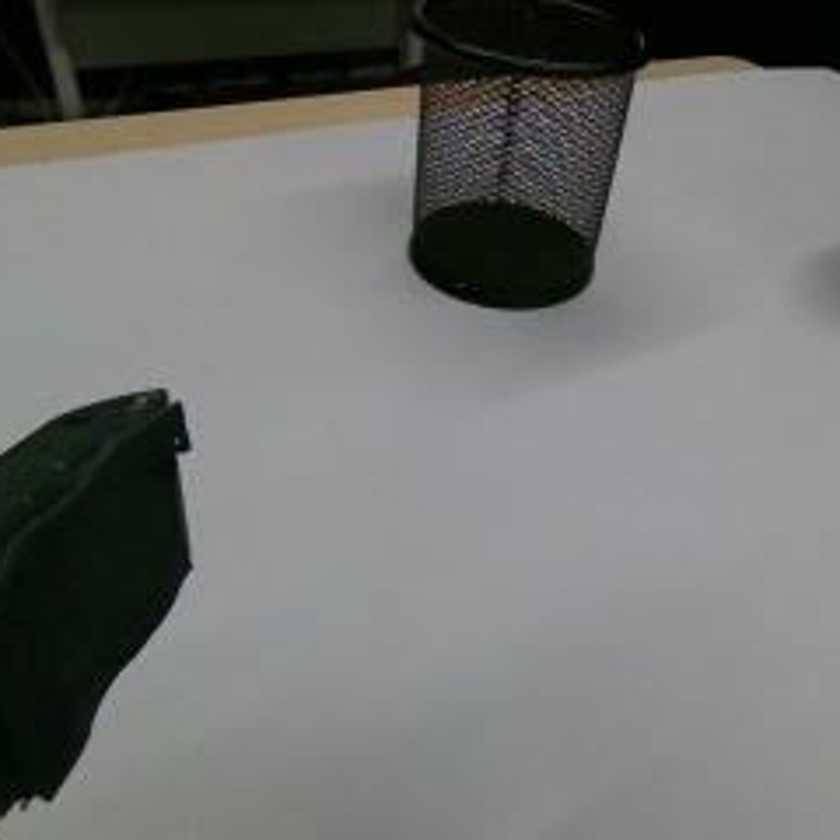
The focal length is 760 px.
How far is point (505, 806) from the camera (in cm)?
17.0
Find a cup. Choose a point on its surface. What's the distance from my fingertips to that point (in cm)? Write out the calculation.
Where the fingertips would meet: at (564, 433), depth ≈ 11.2 cm
Cup: at (530, 64), depth ≈ 25.0 cm
Forward = object depth - fingertip depth = 25.0 - 11.2 = 13.8 cm
Right of the fingertips ≈ 0.1 cm
Down from the fingertips ≈ -11.9 cm
Straight-line distance = √(forward² + right² + down²) = √(13.8² + 0.1² + (-11.9)²) = 18.2 cm
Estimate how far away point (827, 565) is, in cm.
23.3
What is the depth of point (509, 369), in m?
0.287
